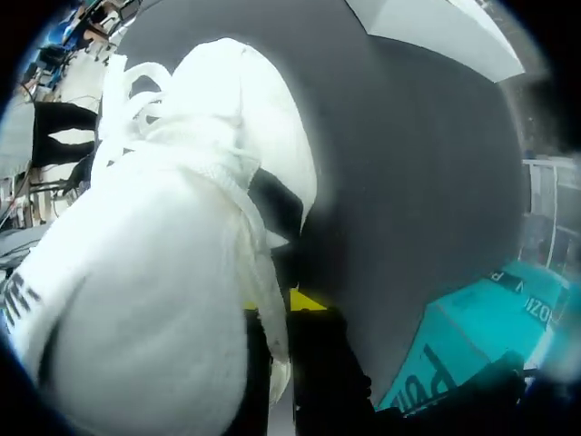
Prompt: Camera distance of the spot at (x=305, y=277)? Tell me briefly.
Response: 163mm from the camera.

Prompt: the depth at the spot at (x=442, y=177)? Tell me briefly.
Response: Roughly 141mm from the viewpoint.

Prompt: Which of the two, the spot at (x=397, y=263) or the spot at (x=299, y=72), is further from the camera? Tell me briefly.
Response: The spot at (x=397, y=263) is further away.

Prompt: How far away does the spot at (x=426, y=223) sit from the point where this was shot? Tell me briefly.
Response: Around 149mm.

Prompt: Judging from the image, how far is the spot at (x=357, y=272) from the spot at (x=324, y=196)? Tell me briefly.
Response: I get 75mm.

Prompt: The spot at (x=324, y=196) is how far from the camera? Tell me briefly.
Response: Maybe 151mm.

